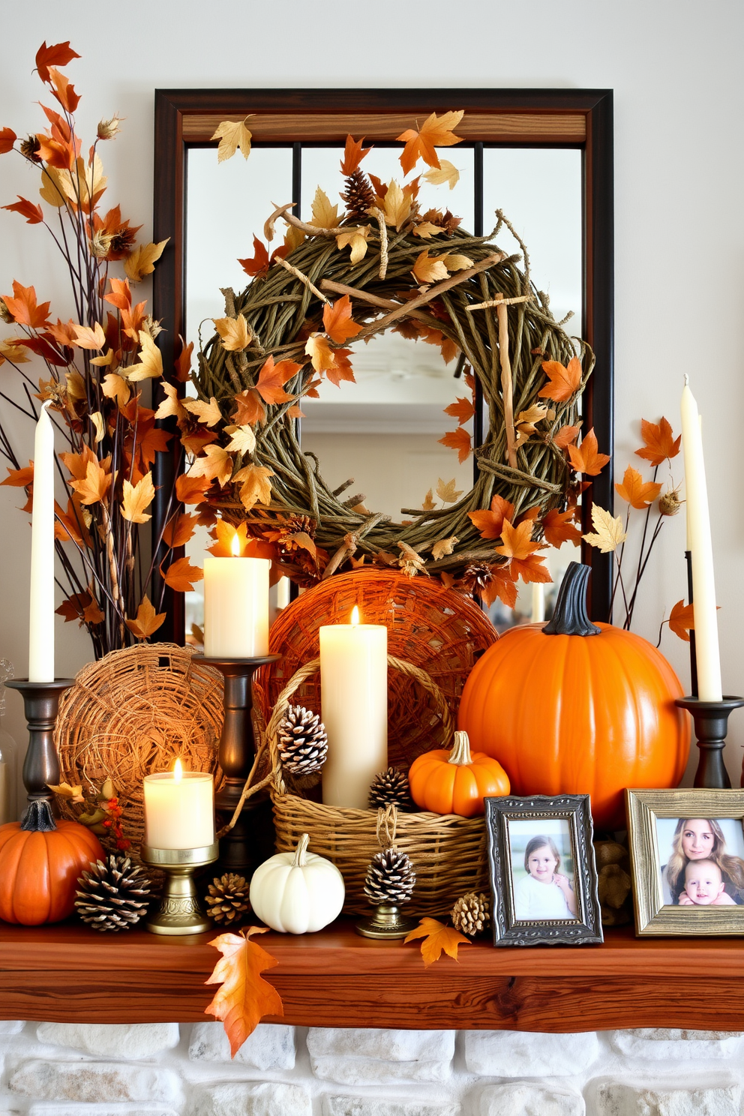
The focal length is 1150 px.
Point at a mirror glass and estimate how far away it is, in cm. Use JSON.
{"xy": [391, 363], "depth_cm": 144.3}
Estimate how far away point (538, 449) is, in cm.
136.5
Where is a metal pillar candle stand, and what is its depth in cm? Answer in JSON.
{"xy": [238, 769], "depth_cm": 123.1}
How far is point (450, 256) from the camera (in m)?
1.359
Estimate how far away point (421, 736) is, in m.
1.348
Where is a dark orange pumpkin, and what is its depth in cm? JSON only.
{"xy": [577, 708], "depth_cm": 119.3}
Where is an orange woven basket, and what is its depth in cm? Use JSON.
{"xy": [411, 638], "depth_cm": 135.4}
